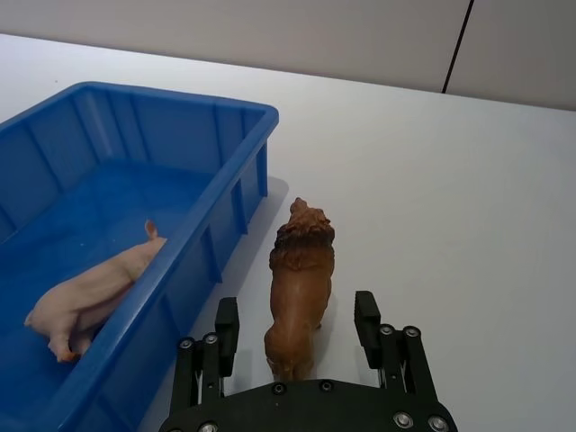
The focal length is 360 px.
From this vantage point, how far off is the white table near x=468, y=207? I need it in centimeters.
Close to 30.2 centimeters.
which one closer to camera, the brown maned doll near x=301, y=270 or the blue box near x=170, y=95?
Going with the brown maned doll.
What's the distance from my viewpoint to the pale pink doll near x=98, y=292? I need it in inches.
7.6 inches from the camera.
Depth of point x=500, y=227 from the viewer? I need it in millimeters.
Approximately 285 millimeters.
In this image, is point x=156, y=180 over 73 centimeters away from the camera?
no
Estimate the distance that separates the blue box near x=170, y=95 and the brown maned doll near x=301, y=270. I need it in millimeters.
Looks like 191 millimeters.
